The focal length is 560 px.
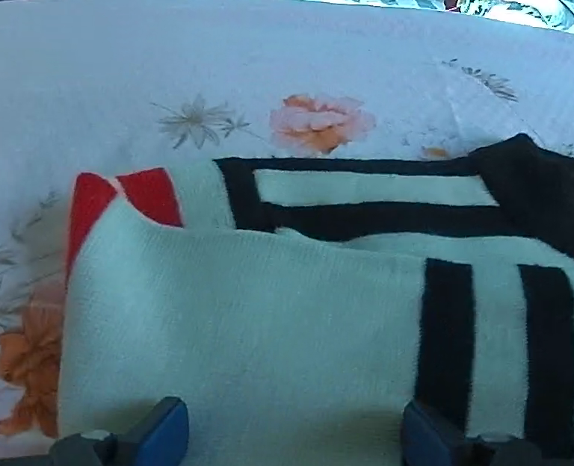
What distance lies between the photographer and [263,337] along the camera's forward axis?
0.171 metres

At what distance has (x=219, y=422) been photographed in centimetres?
14.8

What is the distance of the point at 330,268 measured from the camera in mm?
197

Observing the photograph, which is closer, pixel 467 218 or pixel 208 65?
pixel 467 218

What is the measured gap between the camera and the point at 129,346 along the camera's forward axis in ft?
0.527

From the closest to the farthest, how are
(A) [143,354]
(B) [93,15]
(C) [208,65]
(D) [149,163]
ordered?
(A) [143,354] < (D) [149,163] < (C) [208,65] < (B) [93,15]

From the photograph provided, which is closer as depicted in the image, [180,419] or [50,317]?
[180,419]

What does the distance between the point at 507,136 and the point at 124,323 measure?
24.1 cm

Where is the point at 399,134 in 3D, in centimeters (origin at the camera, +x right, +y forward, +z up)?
(6.0, 29.2, 5.3)

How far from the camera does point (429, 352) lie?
168mm

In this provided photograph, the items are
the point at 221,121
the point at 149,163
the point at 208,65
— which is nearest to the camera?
the point at 149,163

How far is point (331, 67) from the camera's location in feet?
1.139

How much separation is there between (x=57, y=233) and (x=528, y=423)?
193 mm

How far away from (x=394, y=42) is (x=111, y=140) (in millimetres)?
219

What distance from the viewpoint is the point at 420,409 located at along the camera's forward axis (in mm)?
133

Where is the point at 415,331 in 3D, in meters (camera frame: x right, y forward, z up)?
(0.042, 0.175, -0.032)

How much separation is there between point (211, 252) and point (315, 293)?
0.040m

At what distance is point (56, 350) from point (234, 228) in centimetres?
8.1

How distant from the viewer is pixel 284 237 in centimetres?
20.7

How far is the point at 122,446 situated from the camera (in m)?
0.104

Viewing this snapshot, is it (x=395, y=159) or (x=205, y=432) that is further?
(x=395, y=159)

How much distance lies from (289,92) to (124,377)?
21.1 centimetres

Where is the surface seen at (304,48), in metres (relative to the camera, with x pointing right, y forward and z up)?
(0.012, 0.366, 0.126)
